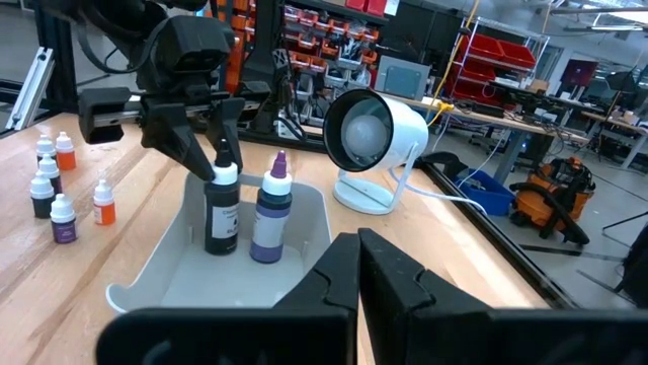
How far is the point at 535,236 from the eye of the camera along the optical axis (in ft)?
8.237

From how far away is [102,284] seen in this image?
281mm

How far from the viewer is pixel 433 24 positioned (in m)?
4.097

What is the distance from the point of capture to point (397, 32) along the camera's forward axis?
4.088 metres

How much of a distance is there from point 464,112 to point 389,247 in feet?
8.367

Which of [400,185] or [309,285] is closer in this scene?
[309,285]

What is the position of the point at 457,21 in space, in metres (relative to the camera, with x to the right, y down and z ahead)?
(1.649, -2.028, 4.091)

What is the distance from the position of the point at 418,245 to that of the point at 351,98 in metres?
0.224

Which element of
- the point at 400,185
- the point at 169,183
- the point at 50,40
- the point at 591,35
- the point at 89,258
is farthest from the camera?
the point at 591,35

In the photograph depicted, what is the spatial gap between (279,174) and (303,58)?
1991mm

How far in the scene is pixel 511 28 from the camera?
4333mm

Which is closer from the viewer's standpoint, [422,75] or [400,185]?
[400,185]

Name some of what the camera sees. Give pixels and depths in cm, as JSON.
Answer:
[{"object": "purple bottle", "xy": [270, 219], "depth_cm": 31.9}, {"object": "lamp", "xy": [377, 142], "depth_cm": 45.3}]

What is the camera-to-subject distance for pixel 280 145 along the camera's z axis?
2.216ft

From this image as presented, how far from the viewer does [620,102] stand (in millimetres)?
4209

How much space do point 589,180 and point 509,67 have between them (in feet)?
6.132

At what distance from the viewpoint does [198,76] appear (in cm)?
32.5

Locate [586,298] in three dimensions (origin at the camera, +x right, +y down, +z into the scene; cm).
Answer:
(155.5, 68.1, 194.0)
